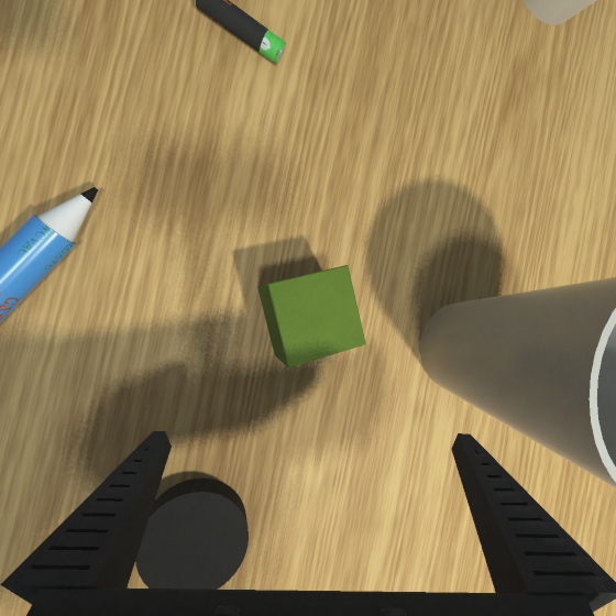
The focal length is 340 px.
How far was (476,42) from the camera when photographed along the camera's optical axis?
20.9 cm

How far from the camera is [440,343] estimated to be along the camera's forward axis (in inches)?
7.10

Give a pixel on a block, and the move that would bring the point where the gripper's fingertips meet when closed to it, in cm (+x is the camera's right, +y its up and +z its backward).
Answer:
(311, 316), offset (0.1, 4.1, -3.0)

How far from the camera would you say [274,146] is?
0.583ft

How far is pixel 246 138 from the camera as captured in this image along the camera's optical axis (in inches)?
6.86

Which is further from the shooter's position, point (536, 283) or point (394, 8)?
point (536, 283)

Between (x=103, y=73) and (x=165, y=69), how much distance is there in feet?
0.09

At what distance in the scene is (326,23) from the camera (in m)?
0.18

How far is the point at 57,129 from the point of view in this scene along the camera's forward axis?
0.15 meters

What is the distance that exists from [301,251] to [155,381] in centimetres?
9.7

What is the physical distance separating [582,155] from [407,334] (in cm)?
17.7

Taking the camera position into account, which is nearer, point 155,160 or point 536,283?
point 155,160

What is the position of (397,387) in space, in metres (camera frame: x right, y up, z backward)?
(0.052, -0.046, -0.199)

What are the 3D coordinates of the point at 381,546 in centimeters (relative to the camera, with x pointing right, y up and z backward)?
(4.2, -13.7, -19.7)

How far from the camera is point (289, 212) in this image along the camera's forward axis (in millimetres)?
180

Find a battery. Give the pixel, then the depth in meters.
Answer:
(244,28), 0.164 meters

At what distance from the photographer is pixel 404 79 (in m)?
0.20

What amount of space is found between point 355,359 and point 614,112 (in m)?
0.25

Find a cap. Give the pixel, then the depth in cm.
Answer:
(194, 537), 15.8 cm

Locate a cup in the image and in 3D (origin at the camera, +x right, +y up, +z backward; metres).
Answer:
(536, 366), at (0.079, -0.020, -0.119)

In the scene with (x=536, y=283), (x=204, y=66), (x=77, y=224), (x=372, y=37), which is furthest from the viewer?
(x=536, y=283)
